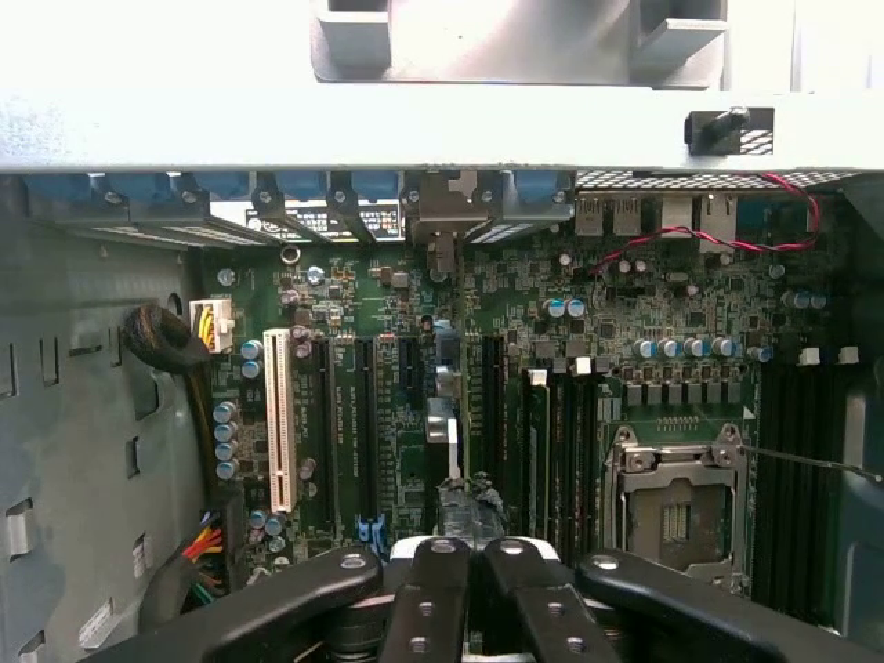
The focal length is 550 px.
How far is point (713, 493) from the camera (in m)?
0.28
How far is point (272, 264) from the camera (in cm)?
25.7
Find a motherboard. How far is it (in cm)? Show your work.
Location: (567, 390)
Edge pixels: (214, 380), (762, 395)
Size in the image = √((762 - 214)² + (395 - 380)²) = 548 px
Actual size ≈ 27.5 cm
Distance = focal length × actual size / size in the image = 550 × 27.5 / 548 = 27.6 cm
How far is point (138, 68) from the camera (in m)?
0.26
